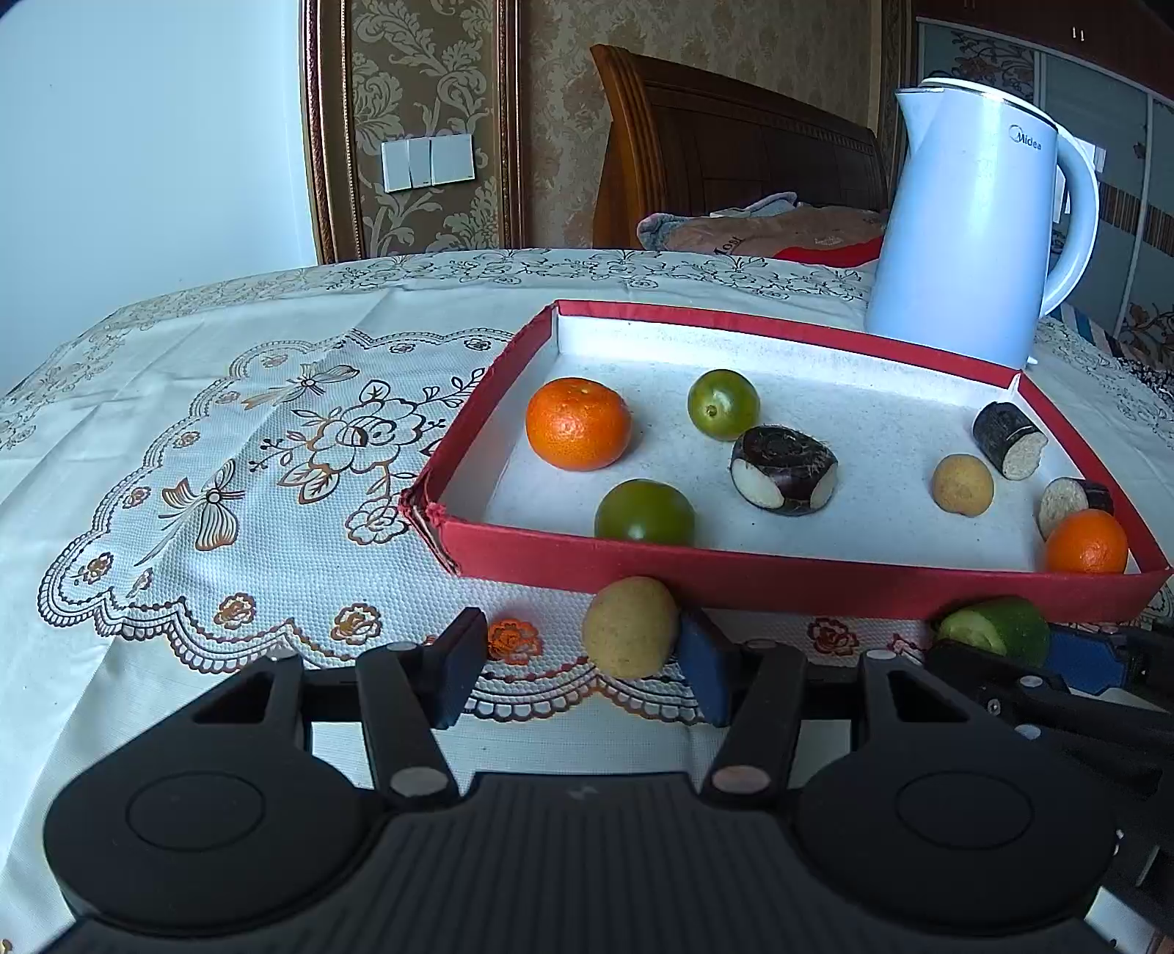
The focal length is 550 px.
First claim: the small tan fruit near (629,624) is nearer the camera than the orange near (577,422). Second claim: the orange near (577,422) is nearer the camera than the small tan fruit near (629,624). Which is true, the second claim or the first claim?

the first claim

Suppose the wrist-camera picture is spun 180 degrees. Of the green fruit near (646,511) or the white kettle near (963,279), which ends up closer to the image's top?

the green fruit

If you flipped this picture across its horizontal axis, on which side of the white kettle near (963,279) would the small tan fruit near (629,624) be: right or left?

left

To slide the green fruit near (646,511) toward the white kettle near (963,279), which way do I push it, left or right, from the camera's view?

right

